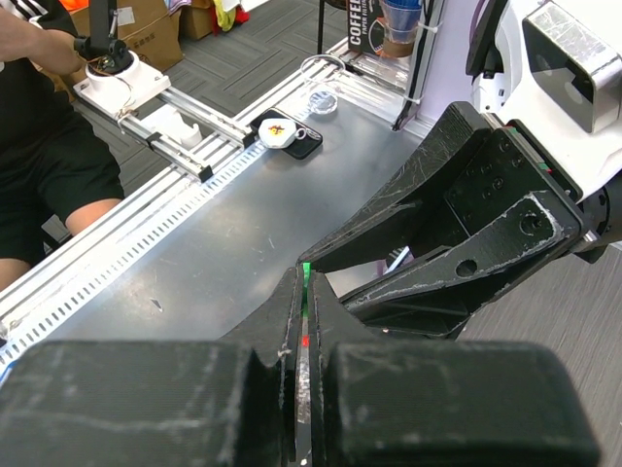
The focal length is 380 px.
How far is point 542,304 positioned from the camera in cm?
57.8

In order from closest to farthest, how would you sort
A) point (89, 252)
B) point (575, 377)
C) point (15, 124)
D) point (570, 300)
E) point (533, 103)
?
point (533, 103) < point (575, 377) < point (570, 300) < point (89, 252) < point (15, 124)

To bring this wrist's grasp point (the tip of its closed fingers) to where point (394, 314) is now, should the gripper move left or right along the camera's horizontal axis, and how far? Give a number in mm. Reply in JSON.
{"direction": "right", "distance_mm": 45}

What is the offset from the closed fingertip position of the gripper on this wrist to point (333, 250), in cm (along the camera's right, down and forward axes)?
(1.4, -0.9, 5.5)

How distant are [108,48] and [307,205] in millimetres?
506

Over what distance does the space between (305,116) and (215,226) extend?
0.324 meters

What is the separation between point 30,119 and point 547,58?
0.975m

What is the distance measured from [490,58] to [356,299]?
39.8 cm

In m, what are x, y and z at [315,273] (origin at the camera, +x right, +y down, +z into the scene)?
(0.001, 0.014, 0.135)

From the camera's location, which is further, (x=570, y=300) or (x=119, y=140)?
(x=119, y=140)

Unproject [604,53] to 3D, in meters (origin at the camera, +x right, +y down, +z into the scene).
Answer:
(0.095, -0.058, 0.123)

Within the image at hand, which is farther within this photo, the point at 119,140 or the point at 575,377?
the point at 119,140

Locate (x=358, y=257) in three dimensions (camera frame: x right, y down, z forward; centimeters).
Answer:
(2.7, 1.4, 22.4)

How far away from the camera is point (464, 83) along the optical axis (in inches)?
27.42

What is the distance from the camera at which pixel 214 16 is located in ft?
7.787

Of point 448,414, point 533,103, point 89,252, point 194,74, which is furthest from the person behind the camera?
point 194,74

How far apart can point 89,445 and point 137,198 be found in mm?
758

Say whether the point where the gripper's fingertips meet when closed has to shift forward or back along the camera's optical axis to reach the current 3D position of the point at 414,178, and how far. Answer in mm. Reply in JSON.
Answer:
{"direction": "forward", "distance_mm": 43}

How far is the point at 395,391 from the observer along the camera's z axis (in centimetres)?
3.2

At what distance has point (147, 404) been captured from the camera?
0.102 feet

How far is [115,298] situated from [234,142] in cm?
36.9

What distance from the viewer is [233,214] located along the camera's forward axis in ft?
2.243

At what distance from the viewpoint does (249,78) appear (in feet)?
7.067

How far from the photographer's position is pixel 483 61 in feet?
1.482

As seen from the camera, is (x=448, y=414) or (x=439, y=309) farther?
(x=439, y=309)

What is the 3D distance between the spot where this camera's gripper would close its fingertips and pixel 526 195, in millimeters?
96

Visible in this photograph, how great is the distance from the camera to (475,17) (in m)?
0.596
